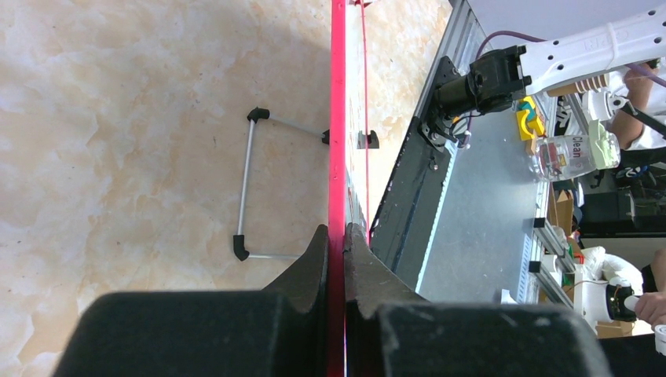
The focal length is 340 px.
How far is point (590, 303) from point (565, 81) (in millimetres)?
762

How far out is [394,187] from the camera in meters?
0.505

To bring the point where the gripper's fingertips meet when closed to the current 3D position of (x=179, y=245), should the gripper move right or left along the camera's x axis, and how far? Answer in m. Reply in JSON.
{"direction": "left", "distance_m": 0.138}

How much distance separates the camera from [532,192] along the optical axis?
89.4cm

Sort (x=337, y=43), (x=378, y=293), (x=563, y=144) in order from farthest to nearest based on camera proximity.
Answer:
(x=563, y=144) > (x=337, y=43) > (x=378, y=293)

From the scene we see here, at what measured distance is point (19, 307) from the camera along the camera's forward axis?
22.1 centimetres

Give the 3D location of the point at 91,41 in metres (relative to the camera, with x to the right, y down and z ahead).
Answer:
(-0.196, -0.117, 0.266)

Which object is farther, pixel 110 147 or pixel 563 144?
pixel 563 144

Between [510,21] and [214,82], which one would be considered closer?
[214,82]

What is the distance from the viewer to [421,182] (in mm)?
551

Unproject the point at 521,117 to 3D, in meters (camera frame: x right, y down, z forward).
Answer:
(0.483, -0.187, 0.889)

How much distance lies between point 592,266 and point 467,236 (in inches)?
25.92

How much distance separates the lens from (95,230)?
25.3 cm

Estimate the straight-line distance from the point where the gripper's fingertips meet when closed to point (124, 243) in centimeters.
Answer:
20.6

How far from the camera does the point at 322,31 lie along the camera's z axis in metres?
0.442

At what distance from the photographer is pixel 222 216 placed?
1.055 feet

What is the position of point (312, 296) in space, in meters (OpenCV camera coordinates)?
(-0.006, 0.023, 0.073)

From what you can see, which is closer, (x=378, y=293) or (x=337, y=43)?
(x=378, y=293)

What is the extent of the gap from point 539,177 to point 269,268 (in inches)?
33.27

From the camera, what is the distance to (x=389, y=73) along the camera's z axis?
536mm

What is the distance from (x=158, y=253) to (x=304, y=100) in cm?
23.0

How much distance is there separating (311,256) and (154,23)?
0.992ft

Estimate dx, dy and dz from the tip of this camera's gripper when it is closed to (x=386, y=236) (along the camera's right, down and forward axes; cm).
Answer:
(6.7, 4.8, 32.9)

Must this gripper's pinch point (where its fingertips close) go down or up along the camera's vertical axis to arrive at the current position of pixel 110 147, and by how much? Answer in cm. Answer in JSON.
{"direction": "up", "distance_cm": 5.2}

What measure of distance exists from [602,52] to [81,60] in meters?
0.581

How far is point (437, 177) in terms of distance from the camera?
584mm

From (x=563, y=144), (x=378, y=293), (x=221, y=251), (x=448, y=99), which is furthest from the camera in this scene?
(x=563, y=144)
